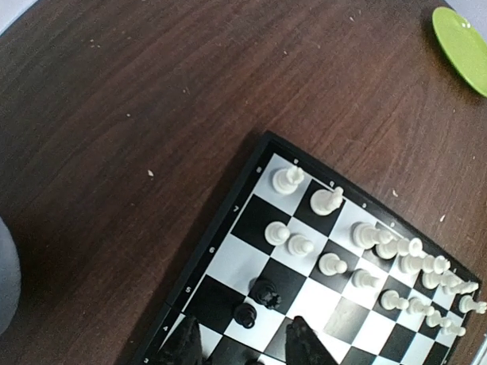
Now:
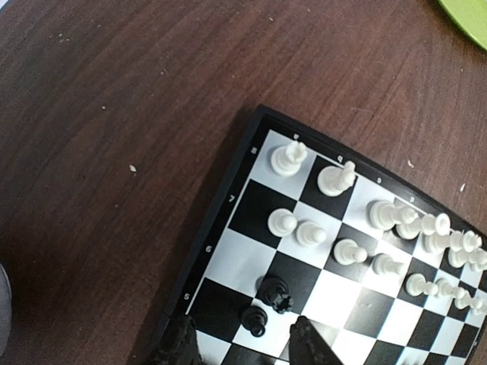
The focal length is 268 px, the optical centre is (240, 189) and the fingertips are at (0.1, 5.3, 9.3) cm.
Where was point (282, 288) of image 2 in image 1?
[272, 289]
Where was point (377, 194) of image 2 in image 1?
[361, 217]
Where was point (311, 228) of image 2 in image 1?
[301, 240]
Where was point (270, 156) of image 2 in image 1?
[272, 176]
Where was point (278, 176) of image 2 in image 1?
[277, 193]
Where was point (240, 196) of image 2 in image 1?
[243, 207]
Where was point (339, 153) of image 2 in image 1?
[331, 178]
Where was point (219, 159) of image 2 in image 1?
[228, 174]
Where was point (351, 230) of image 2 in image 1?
[335, 246]
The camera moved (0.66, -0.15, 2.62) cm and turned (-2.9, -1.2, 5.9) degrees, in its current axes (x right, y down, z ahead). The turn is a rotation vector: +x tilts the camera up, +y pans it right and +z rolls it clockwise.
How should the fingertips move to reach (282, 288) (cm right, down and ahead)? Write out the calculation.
In image 1: (272, 289)
Lens distortion: small
Without the rotation = (272, 289) rotated by (2.9, 1.2, -5.9) degrees = (286, 270)
Shift in y = 270 - 288 = -18 px
Pixels from centre = 270 - 189 = 81 px
Depth = (focal length × move down - pixels from centre × move ahead) / shift = (268 × (-0.15) - 81 × 2.62) / (-18) = (-40.2 - 212.22) / (-18) = -252.42 / (-18) = 14.0 cm
Right of the camera ≈ 2.3 cm
Down from the camera ≈ 5.4 cm
Offset = (right, down, depth) - fingertips = (2.3, 5.4, 14.0) - (0.1, 5.3, 9.3) = (2.2, 0.1, 4.7) cm
Would the fingertips close on that exact spot? no
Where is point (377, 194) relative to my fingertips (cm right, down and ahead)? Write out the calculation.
In image 1: (361, 217)
Lens distortion: too large to triangulate
Depth by eye ≈ 16.0 cm
Right of the camera ≈ 9.0 cm
Down from the camera ≈ 0.3 cm
Offset = (right, down, depth) - fingertips = (9.0, 0.3, 16.0) - (0.1, 5.3, 9.3) = (8.9, -5.0, 6.7) cm
Would the fingertips close on that exact spot? no
